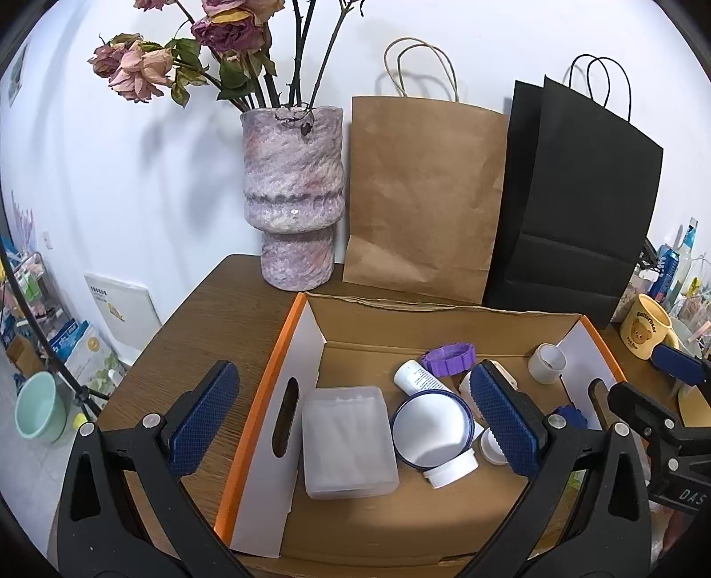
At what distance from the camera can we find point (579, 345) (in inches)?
9.10

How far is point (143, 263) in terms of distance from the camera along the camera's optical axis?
538 mm

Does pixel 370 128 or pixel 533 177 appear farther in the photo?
pixel 370 128

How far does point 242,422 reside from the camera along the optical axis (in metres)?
0.205

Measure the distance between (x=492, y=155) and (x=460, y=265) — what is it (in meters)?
0.152

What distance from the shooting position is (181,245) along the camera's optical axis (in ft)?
1.611

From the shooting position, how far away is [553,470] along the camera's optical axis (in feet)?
0.132

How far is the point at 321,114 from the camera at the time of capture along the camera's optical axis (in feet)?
0.816

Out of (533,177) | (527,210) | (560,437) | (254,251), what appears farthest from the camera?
(254,251)

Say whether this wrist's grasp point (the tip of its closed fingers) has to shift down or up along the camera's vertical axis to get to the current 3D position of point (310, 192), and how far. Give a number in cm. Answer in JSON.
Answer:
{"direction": "up", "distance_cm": 13.3}

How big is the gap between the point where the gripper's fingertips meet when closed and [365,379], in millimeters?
138

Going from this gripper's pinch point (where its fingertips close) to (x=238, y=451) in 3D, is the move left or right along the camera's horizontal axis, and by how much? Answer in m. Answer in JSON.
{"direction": "left", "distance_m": 0.066}

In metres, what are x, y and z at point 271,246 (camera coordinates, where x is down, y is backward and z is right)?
(-0.046, -0.343, -0.109)

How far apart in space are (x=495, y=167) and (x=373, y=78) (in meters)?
0.204

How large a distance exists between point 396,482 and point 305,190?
0.933 feet

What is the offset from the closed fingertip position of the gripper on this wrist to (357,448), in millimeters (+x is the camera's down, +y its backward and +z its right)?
(80, -34, 2)

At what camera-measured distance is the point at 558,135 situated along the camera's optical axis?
21.1 cm

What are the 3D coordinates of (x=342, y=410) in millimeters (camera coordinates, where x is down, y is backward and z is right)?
(93, -184, -9)

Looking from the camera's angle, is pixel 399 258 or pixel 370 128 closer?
pixel 370 128

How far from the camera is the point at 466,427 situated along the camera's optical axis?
7.35 inches

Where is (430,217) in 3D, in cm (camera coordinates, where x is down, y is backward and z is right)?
(-8.1, -33.0, 9.6)

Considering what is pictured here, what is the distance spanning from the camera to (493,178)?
297mm

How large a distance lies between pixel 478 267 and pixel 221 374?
0.343 m

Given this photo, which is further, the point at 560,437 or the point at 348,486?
the point at 348,486

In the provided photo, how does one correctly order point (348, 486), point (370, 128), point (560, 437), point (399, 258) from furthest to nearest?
1. point (399, 258)
2. point (370, 128)
3. point (348, 486)
4. point (560, 437)

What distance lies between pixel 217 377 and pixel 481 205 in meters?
0.335

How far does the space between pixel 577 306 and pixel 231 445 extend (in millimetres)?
469
